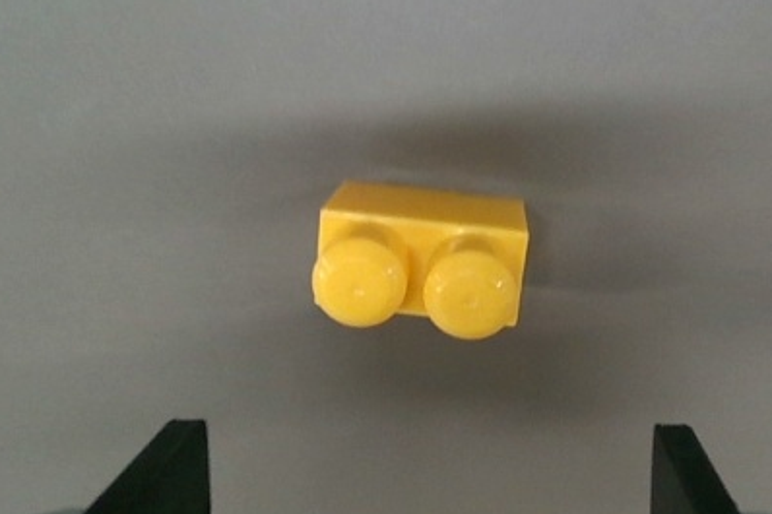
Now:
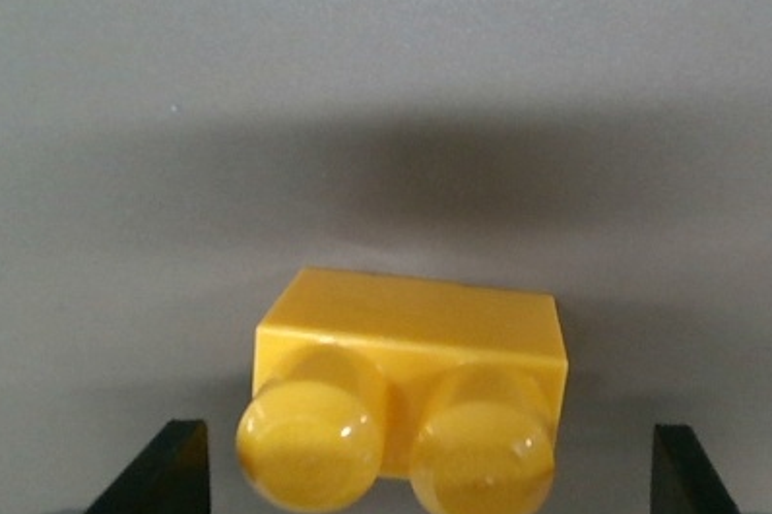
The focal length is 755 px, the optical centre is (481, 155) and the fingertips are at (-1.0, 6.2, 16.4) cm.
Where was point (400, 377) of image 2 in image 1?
[416, 243]
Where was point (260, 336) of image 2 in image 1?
[323, 216]
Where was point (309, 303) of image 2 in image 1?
[354, 196]
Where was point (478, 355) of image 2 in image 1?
[469, 229]
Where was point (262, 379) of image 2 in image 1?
[325, 242]
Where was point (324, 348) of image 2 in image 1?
[366, 223]
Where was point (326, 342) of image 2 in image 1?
[367, 220]
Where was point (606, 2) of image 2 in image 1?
out of view
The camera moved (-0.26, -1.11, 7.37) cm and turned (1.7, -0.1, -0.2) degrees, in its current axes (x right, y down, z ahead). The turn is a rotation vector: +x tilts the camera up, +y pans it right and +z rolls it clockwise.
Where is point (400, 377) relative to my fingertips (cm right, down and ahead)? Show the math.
In image 1: (416, 243)
Lens distortion: small
Without the rotation = (416, 243) rotated by (-1.7, 0.1, 0.2) degrees = (417, 266)
Parallax in y = 266 - 377 = -111 px
Pixels from centre = 266 - 155 = 111 px
Depth = (focal length · move down - pixels from centre · move ahead) / parallax = (755 · (-1.11) - 111 · 7.37) / (-111) = (-838.05 - 818.07) / (-111) = -1656.12 / (-111) = 14.9 cm
Right of the camera = (x - centre x) · depth / focal length = (400 - 481) · 14.9 / 755 = -1.6 cm
Down from the camera = (y - centre y) · depth / focal length = (377 - 155) · 14.9 / 755 = 4.4 cm
From the fingertips = (right, down, depth) - fingertips = (-1.6, 4.4, 14.9) - (-1.0, 6.2, 16.4) = (-0.6, -1.8, -1.5) cm
Between the fingers? no
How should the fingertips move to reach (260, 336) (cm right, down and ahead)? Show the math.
In image 1: (323, 216)
Lens distortion: small
Without the rotation = (323, 216) rotated by (-1.7, 0.1, 0.2) degrees = (324, 238)
Parallax in y = 238 - 336 = -98 px
Pixels from centre = 238 - 155 = 83 px
Depth = (focal length · move down - pixels from centre · move ahead) / parallax = (755 · (-1.11) - 83 · 7.37) / (-98) = (-838.05 - 611.71) / (-98) = -1449.76 / (-98) = 14.8 cm
Right of the camera = (x - centre x) · depth / focal length = (260 - 481) · 14.8 / 755 = -4.3 cm
Down from the camera = (y - centre y) · depth / focal length = (336 - 155) · 14.8 / 755 = 3.5 cm
From the fingertips = (right, down, depth) - fingertips = (-4.3, 3.5, 14.8) - (-1.0, 6.2, 16.4) = (-3.3, -2.7, -1.6) cm
Between the fingers? no
